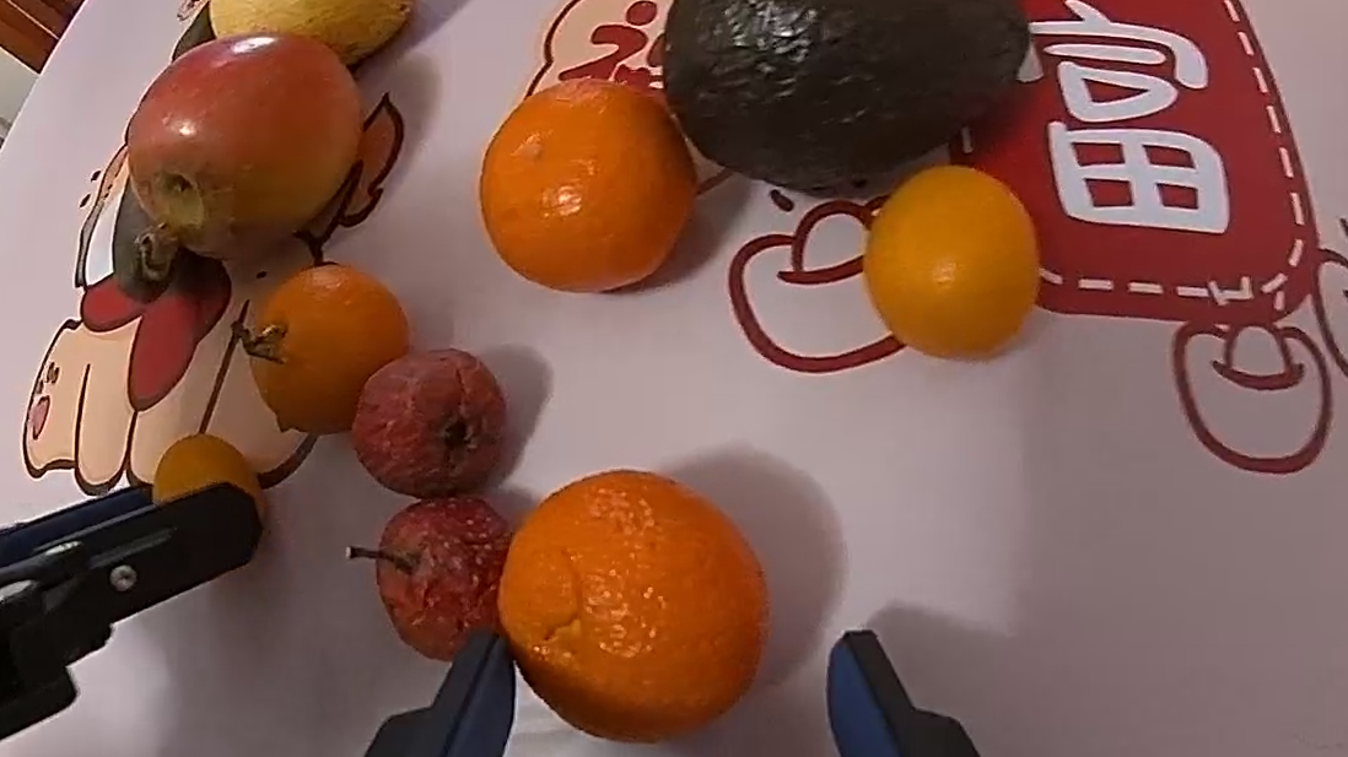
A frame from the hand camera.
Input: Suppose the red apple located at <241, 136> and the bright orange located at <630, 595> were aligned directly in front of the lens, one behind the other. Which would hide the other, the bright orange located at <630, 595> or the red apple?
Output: the bright orange
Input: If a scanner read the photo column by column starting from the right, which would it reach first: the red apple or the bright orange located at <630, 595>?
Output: the bright orange
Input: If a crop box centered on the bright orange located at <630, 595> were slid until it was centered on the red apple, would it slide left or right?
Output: left
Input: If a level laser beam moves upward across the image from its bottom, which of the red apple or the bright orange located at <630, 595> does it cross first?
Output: the bright orange
